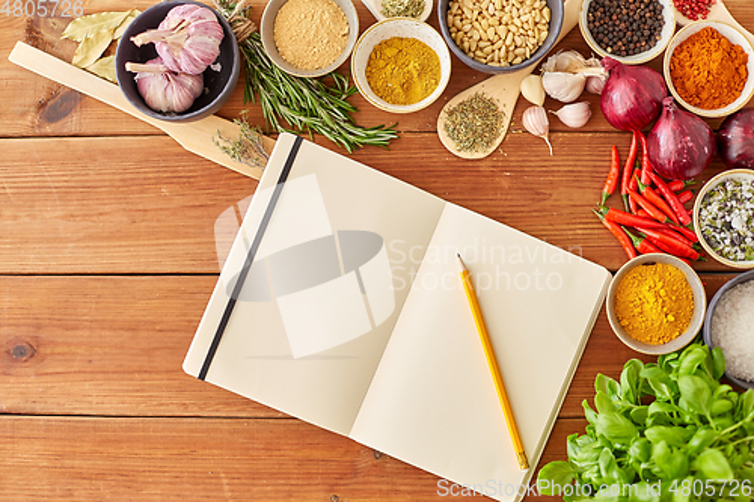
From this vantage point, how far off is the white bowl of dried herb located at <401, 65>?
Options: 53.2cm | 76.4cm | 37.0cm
53.2cm
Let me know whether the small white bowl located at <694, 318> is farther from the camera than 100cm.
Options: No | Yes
No
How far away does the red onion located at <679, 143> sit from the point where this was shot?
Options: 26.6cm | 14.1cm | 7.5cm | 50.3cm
50.3cm
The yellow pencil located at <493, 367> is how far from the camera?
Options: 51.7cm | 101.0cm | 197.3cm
51.7cm
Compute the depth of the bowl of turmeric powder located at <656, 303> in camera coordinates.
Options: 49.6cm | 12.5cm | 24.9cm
49.6cm
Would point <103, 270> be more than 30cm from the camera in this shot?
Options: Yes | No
Yes
